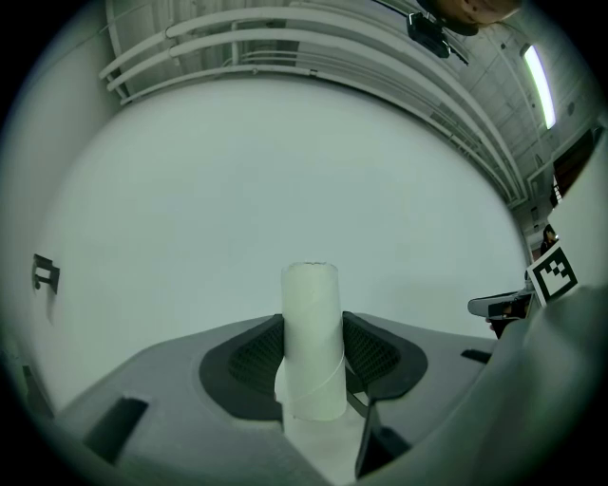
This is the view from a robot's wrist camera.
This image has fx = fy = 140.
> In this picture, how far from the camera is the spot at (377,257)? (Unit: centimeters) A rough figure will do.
27
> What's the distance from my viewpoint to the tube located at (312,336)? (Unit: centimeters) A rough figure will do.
8
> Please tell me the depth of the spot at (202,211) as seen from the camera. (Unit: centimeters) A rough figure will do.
25
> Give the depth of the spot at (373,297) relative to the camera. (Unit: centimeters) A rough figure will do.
24
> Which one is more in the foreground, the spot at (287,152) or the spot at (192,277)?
spot at (192,277)
